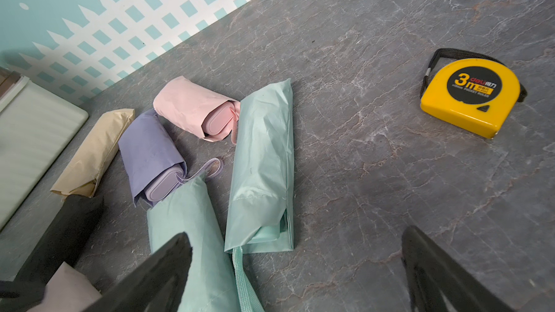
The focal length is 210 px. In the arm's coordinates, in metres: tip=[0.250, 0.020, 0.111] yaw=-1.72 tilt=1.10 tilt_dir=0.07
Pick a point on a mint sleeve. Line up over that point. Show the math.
Mint sleeve: at (263, 172)
Going straight down, the gripper lands at: (343, 263)
Gap right in the picture ≈ -0.057 m
Gap up in the picture ≈ 0.068 m
Picture right, in the arm's axes = (cos(yaw), sin(yaw)) = (cos(-1.72), sin(-1.72)) = (-0.149, -0.989)
Picture up, in the arm's axes = (-sin(yaw), cos(yaw)) = (0.989, -0.149)
Move = gap right × picture right + gap up × picture up = -0.057 × (-0.149, -0.989) + 0.068 × (0.989, -0.149) = (0.076, 0.046) m
Goal = tip + move = (0.250, 0.020) + (0.076, 0.046) = (0.326, 0.066) m
Length of the move = √(0.076² + 0.046²) = 0.089 m
Lined up already (within 0.02 m)? 0.089 ≥ 0.02, so no
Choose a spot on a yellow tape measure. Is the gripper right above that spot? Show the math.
Yellow tape measure: at (469, 97)
Going straight down, the gripper lands at: (343, 263)
Gap right in the picture ≈ 0.123 m
Gap up in the picture ≈ 0.105 m
Picture right, in the arm's axes = (cos(yaw), sin(yaw)) = (cos(-1.72), sin(-1.72)) = (-0.149, -0.989)
Picture up, in the arm's axes = (-sin(yaw), cos(yaw)) = (0.989, -0.149)
Move = gap right × picture right + gap up × picture up = 0.123 × (-0.149, -0.989) + 0.105 × (0.989, -0.149) = (0.086, -0.137) m
Goal = tip + move = (0.250, 0.020) + (0.086, -0.137) = (0.336, -0.117) m
Length of the move = √(0.086² + (-0.137)²) = 0.162 m
Lined up (within 0.02 m)? 0.162 ≥ 0.02, so no
